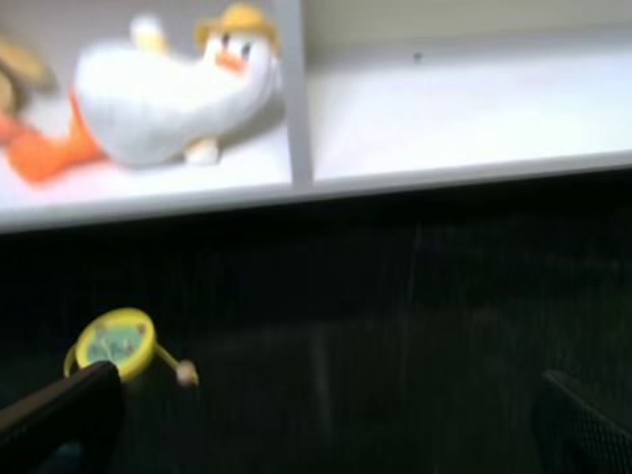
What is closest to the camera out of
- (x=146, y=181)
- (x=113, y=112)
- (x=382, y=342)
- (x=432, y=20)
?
(x=113, y=112)

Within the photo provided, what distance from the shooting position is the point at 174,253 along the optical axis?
36.6cm

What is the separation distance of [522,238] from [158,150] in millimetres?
283

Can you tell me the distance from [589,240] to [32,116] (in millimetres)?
437

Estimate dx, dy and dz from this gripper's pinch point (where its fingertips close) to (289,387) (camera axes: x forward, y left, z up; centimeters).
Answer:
(17.6, 2.0, -6.5)

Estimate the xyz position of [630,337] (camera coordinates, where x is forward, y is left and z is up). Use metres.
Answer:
(0.283, -0.212, -0.068)

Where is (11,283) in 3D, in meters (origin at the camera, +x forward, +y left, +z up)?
(0.358, 0.251, -0.039)

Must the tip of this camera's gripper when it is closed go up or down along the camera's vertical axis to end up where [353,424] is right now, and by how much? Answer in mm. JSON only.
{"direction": "down", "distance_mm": 81}

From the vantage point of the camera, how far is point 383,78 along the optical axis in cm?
34.4

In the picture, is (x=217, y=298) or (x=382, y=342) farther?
(x=217, y=298)

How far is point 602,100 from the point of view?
31.4 centimetres

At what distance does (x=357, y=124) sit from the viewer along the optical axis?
30.3 centimetres

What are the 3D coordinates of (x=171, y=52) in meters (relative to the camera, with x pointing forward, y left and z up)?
(0.252, 0.083, 0.107)

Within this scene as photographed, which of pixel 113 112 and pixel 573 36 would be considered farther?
pixel 573 36

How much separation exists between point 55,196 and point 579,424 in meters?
0.283

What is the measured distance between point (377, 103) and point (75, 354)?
281 millimetres

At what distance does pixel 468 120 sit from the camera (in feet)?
0.994

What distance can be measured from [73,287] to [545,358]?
14.04 inches

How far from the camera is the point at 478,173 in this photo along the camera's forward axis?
275 mm

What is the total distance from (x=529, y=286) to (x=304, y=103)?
0.710 feet

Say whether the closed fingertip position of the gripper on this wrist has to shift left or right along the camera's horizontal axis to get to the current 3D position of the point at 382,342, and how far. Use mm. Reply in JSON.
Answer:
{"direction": "right", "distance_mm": 43}

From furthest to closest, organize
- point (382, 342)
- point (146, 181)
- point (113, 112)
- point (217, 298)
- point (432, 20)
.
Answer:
1. point (432, 20)
2. point (217, 298)
3. point (382, 342)
4. point (146, 181)
5. point (113, 112)

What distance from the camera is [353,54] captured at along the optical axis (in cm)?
37.0

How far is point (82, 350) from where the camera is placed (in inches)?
11.88

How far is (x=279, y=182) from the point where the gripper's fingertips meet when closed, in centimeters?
18.0

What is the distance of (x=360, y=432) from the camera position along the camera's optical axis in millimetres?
252

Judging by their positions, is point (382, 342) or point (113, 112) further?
point (382, 342)
